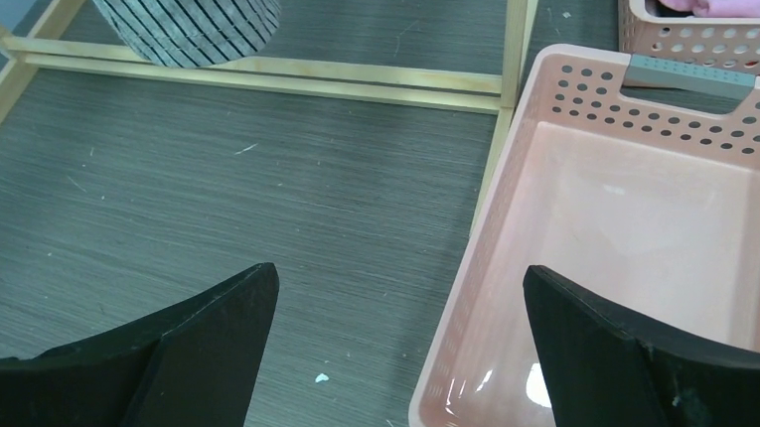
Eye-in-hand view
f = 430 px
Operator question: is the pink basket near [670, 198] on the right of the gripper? Yes.
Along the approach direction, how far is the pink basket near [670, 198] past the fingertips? About 15.5 centimetres.
